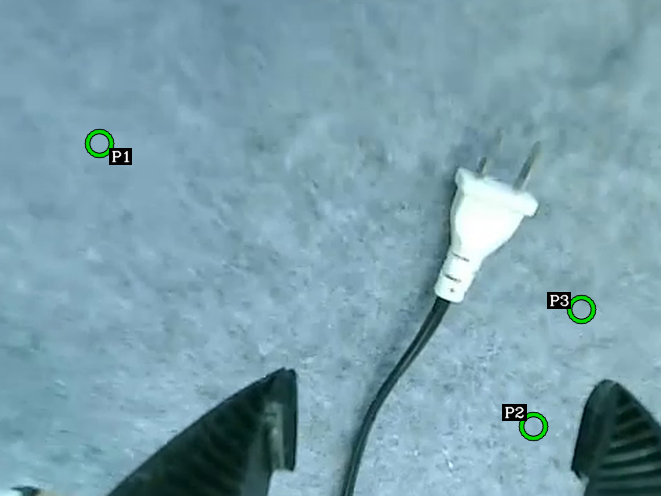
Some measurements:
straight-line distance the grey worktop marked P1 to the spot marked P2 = 17 centimeters.
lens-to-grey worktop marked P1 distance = 18 centimeters.
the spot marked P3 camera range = 20 centimeters.
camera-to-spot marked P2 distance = 22 centimeters.
